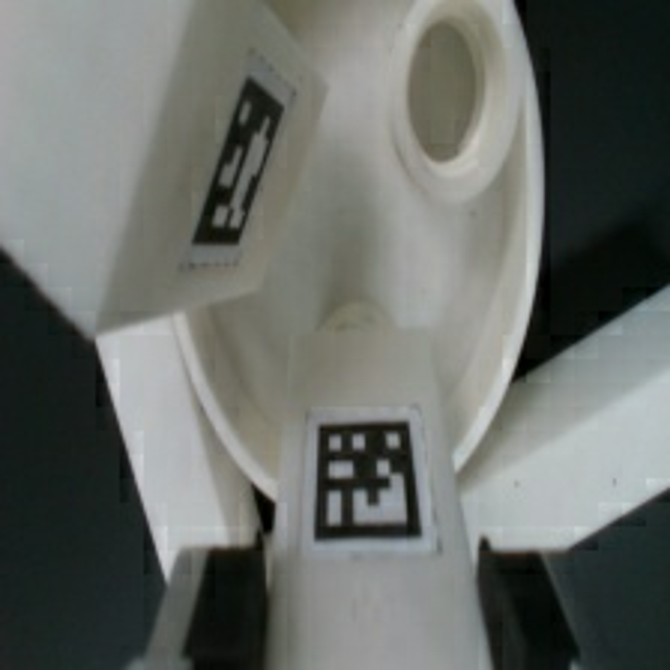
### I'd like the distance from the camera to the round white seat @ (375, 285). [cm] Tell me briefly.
Maybe 15.2 centimetres.

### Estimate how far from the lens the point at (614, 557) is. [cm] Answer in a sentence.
The camera is 17.5 centimetres from the point at (614, 557).

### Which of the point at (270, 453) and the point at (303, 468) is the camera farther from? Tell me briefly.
the point at (270, 453)

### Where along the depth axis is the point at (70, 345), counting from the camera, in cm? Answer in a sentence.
It's about 16.3 centimetres away.

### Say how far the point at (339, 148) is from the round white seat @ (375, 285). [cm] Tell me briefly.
Estimated: 2.7 centimetres.

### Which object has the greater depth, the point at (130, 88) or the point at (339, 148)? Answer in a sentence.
That would be the point at (339, 148).

